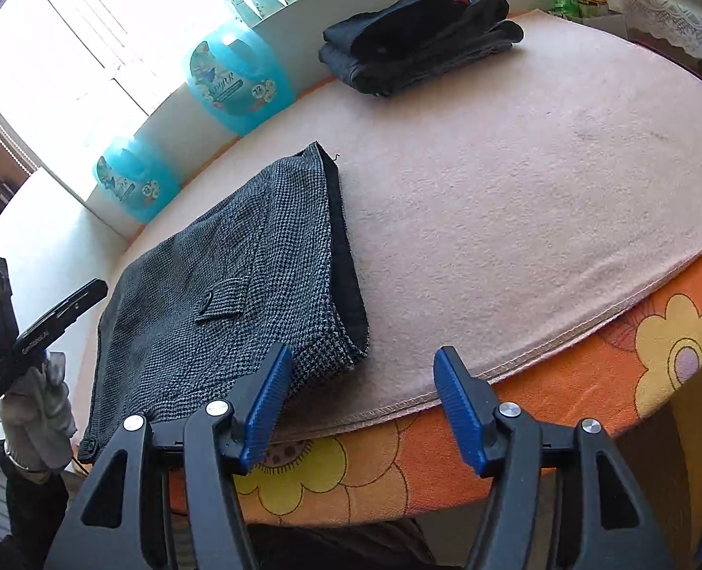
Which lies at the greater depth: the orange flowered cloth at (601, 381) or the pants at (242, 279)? That would be the pants.
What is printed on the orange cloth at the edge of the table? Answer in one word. Flowers
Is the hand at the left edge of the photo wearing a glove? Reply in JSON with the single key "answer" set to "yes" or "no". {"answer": "yes"}
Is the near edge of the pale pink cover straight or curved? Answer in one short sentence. The near edge of the pale pink cover is curved.
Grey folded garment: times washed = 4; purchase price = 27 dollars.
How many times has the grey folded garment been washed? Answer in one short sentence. The grey folded garment has been washed 4 times.
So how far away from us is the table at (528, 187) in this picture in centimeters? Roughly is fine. The depth is 14 cm.
